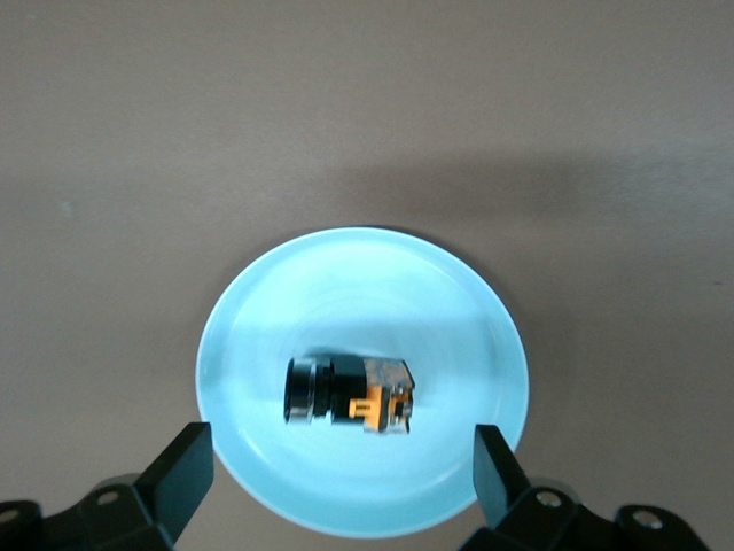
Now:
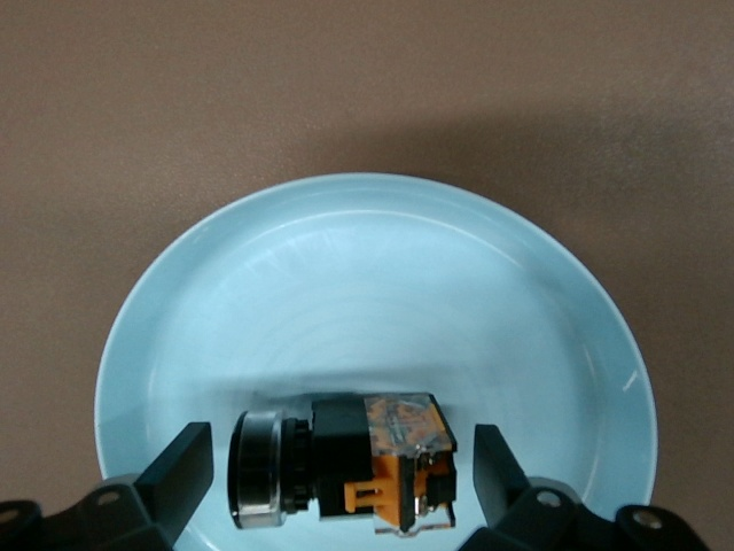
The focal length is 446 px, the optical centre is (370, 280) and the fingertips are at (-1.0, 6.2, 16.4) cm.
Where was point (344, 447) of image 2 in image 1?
[351, 381]
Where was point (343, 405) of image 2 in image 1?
[350, 360]
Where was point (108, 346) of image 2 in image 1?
[213, 313]
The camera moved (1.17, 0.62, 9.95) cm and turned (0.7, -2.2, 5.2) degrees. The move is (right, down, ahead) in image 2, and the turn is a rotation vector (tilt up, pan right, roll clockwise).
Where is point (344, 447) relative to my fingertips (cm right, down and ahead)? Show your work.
Same point in image 1: (351, 381)
Lens distortion: small
Without the rotation = (351, 381) rotated by (-0.7, 2.2, -5.2) degrees = (378, 387)
Parallax in y = 387 - 447 = -60 px
Pixels from centre = 387 - 280 = 107 px
Depth = (focal length * move down - pixels from centre * move ahead) / parallax = (446 * 0.62 - 107 * 9.95) / (-60) = (276.52 - 1064.65) / (-60) = -788.13 / (-60) = 13.1 cm
Right of the camera = (x - centre x) * depth / focal length = (344 - 370) * 13.1 / 446 = -0.8 cm
Down from the camera = (y - centre y) * depth / focal length = (447 - 280) * 13.1 / 446 = 4.9 cm
From the fingertips = (right, down, depth) - fingertips = (-0.8, 4.9, 13.1) - (-1.0, 6.2, 16.4) = (0.2, -1.3, -3.3) cm
Would the fingertips close on that exact spot? maybe
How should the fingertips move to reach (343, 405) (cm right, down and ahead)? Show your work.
Same point in image 1: (350, 360)
Lens distortion: small
Without the rotation = (350, 360) rotated by (-0.7, 2.2, -5.2) degrees = (375, 366)
Parallax in y = 366 - 405 = -39 px
Pixels from centre = 366 - 280 = 86 px
Depth = (focal length * move down - pixels from centre * move ahead) / parallax = (446 * 0.62 - 86 * 9.95) / (-39) = (276.52 - 855.7) / (-39) = -579.18 / (-39) = 14.9 cm
Right of the camera = (x - centre x) * depth / focal length = (343 - 370) * 14.9 / 446 = -0.9 cm
Down from the camera = (y - centre y) * depth / focal length = (405 - 280) * 14.9 / 446 = 4.2 cm
From the fingertips = (right, down, depth) - fingertips = (-0.9, 4.2, 14.9) - (-1.0, 6.2, 16.4) = (0.1, -2.0, -1.5) cm
Would the fingertips close on that exact spot? no
